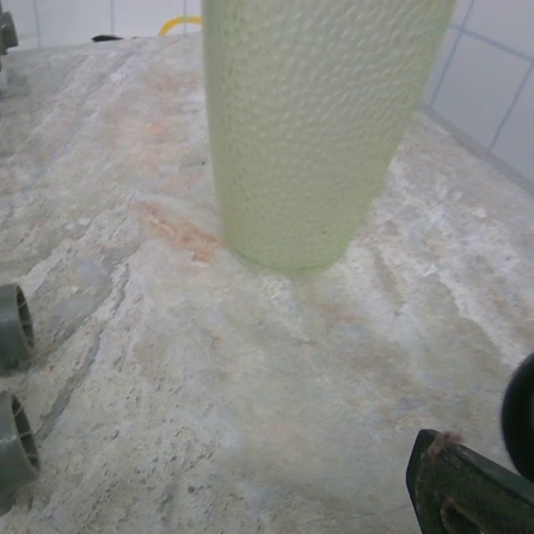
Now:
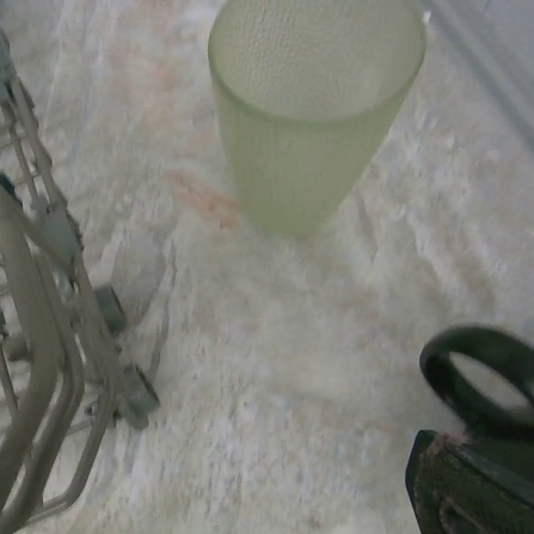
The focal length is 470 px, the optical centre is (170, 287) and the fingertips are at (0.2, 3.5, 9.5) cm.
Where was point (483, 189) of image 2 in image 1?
[533, 258]
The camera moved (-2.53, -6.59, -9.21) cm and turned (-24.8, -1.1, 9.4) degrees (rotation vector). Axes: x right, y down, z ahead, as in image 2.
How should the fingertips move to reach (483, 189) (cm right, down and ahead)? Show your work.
In image 1: (533, 258)
Lens distortion: small
With the camera's turn undone = (533, 258) rotated by (24.8, 1.1, -9.4) degrees = (581, -45)
Disparity in y = -45 - 189 = -234 px
Pixels from centre = -45 - 287 = -332 px
Depth = (focal length * move down - pixels from centre * move ahead) / disparity = (470 * (-6.59) - (-332) * (-9.21)) / (-234) = (-3097.3 - 3057.72) / (-234) = -6155.02 / (-234) = 26.3 cm
Right of the camera: about 17.8 cm
Down from the camera: about -5.6 cm
From the fingertips = (right, down, depth) - fingertips = (17.8, -5.6, 26.3) - (0.2, 3.5, 9.5) = (17.6, -9.1, 16.8) cm
Is that point where the fingertips would close? no
